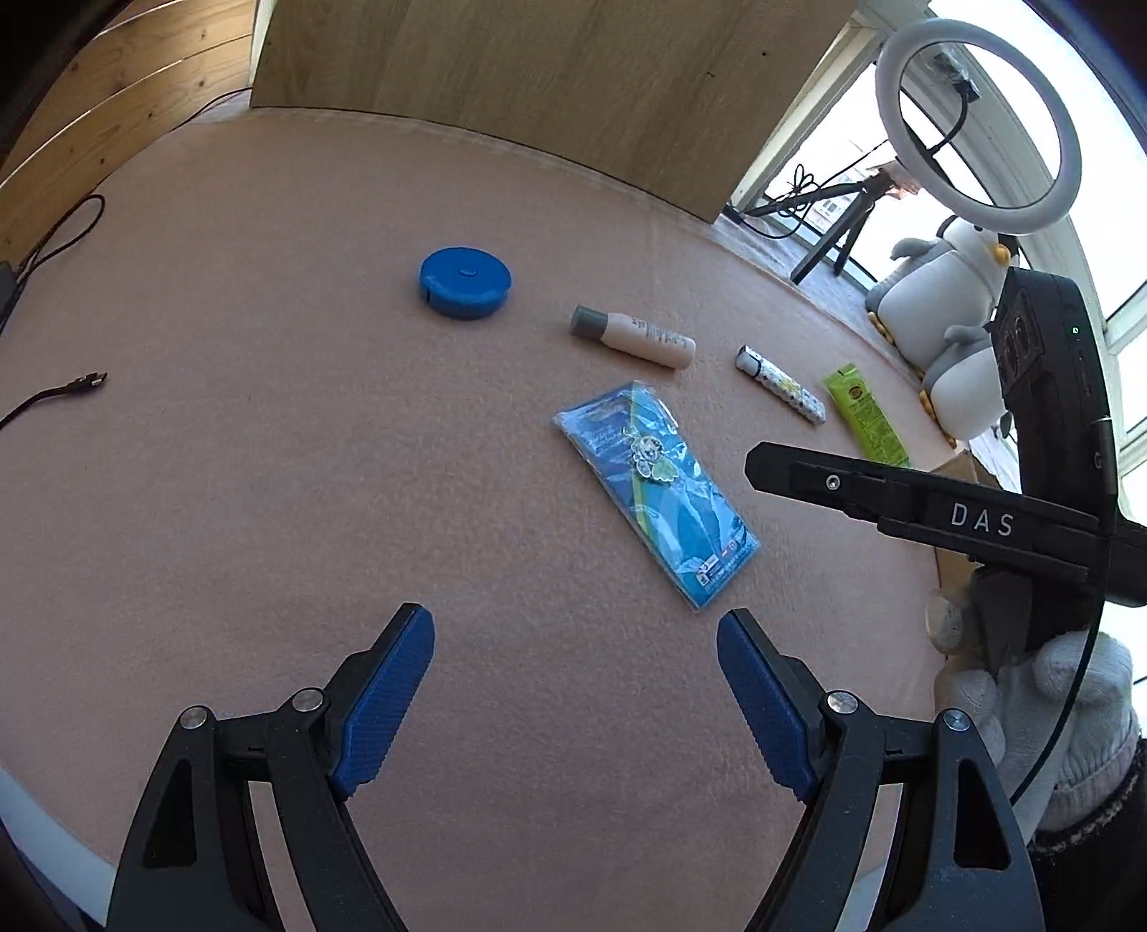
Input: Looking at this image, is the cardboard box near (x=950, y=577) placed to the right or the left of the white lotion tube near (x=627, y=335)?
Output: right
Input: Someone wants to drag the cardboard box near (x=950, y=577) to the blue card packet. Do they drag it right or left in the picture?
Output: left
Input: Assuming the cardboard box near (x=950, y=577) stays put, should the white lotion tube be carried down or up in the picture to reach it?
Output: down
